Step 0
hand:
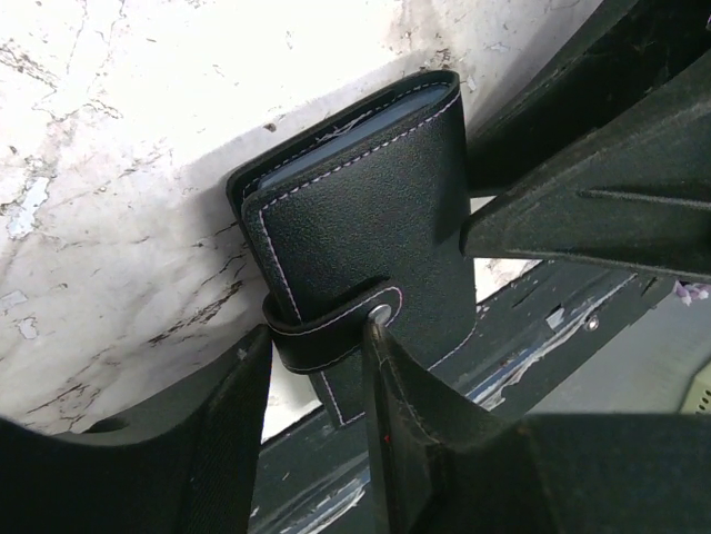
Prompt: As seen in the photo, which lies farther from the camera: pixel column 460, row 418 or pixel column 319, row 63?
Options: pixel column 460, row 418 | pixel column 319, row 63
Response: pixel column 319, row 63

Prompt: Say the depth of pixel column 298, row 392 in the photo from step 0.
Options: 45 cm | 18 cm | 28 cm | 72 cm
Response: 18 cm

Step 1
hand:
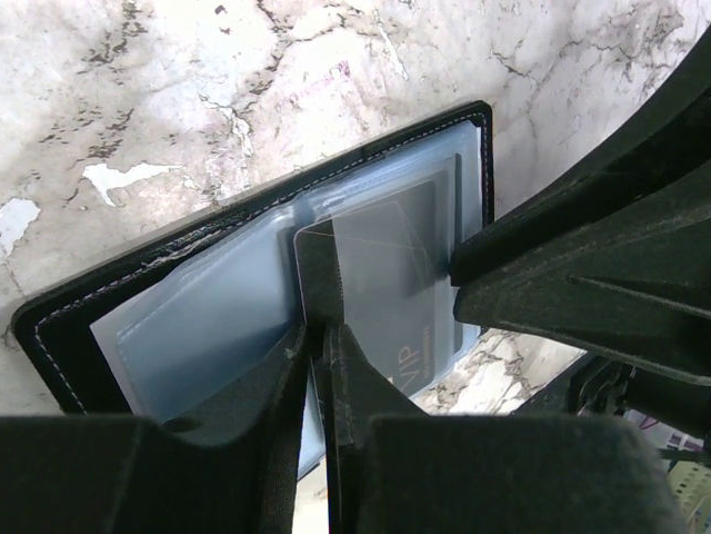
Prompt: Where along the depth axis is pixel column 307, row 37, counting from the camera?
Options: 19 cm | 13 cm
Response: 13 cm

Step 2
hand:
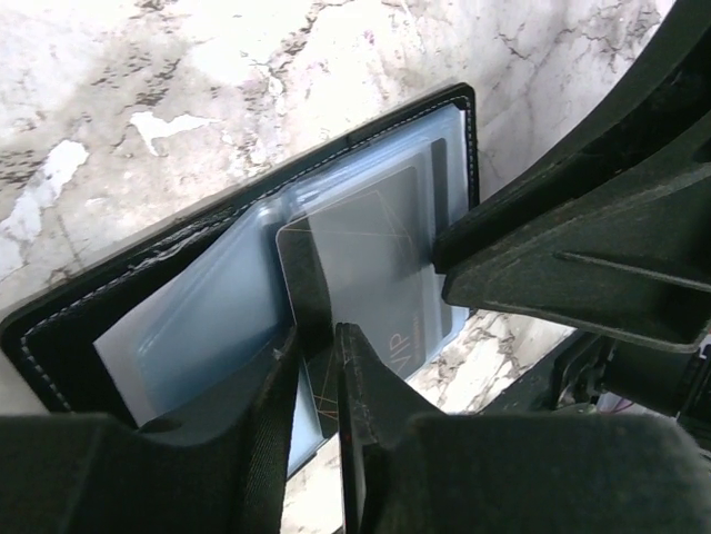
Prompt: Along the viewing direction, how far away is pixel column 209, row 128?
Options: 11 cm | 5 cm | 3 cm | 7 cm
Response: 11 cm

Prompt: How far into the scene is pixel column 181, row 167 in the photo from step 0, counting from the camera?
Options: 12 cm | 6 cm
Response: 12 cm

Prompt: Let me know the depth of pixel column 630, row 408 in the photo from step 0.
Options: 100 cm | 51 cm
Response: 51 cm

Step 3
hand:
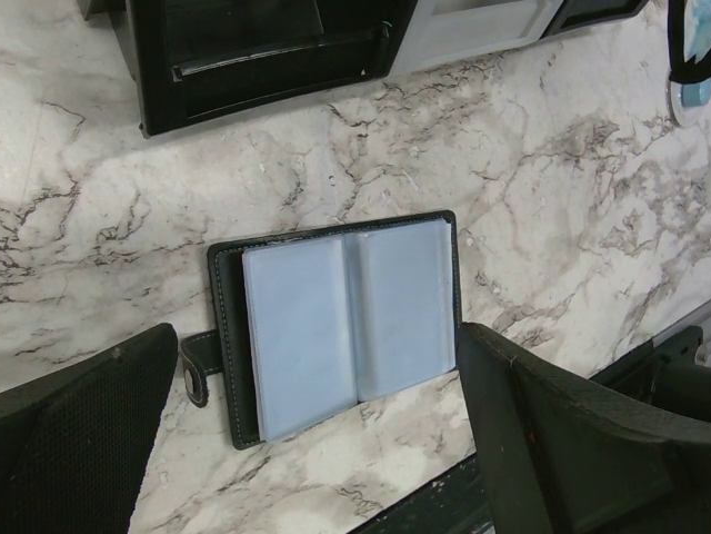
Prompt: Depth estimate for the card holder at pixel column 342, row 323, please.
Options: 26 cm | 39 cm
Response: 26 cm

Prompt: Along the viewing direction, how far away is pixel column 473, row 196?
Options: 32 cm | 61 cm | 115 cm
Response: 32 cm

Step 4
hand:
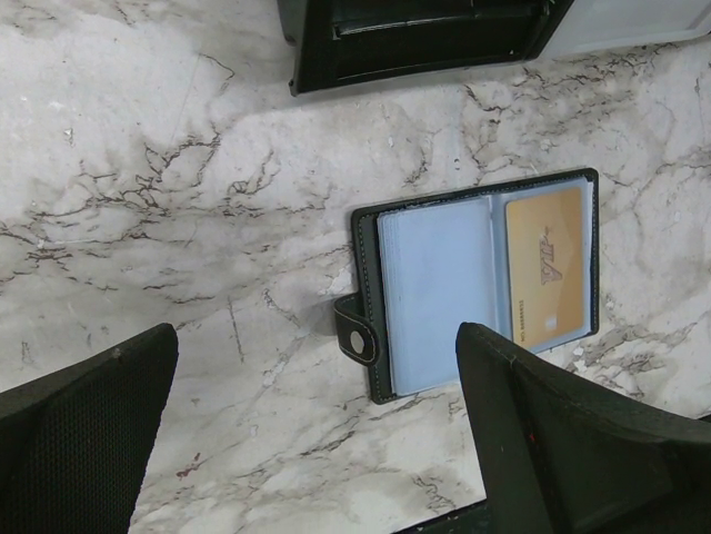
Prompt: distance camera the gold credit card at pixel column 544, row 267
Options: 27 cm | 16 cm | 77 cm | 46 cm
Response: 27 cm

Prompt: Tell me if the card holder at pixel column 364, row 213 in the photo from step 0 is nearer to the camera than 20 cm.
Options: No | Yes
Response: Yes

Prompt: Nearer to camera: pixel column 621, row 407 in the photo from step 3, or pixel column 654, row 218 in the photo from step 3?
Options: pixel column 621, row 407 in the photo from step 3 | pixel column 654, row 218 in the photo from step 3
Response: pixel column 621, row 407 in the photo from step 3

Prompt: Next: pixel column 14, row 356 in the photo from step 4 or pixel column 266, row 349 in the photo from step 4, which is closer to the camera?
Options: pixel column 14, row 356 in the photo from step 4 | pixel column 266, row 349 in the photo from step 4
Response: pixel column 14, row 356 in the photo from step 4

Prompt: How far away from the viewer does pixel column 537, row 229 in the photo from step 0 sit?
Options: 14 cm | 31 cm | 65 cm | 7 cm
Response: 14 cm

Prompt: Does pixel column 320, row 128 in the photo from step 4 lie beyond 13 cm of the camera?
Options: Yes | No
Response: Yes

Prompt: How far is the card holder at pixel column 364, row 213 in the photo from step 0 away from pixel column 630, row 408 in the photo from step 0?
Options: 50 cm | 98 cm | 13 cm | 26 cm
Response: 50 cm

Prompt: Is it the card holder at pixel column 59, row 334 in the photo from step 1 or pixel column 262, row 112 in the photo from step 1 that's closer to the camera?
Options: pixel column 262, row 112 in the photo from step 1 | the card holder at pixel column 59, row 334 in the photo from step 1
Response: the card holder at pixel column 59, row 334 in the photo from step 1

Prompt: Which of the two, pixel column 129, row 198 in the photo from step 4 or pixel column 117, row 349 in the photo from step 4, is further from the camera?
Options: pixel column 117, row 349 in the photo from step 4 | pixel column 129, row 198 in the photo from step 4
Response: pixel column 129, row 198 in the photo from step 4

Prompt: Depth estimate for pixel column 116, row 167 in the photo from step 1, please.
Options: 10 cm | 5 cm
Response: 10 cm

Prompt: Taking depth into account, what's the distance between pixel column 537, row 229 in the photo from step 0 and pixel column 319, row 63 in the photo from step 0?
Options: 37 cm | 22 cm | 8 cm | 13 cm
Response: 8 cm

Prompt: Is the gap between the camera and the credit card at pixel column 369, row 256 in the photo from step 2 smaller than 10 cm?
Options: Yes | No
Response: No

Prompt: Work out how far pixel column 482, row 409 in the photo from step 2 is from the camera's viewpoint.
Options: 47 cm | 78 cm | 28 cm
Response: 28 cm

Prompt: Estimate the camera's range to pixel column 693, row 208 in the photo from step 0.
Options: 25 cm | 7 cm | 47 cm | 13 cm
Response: 13 cm

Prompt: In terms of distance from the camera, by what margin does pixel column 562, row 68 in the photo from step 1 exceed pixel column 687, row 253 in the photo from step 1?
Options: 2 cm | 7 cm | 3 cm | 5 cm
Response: 7 cm

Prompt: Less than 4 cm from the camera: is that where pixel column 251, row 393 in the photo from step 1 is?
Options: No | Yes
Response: No

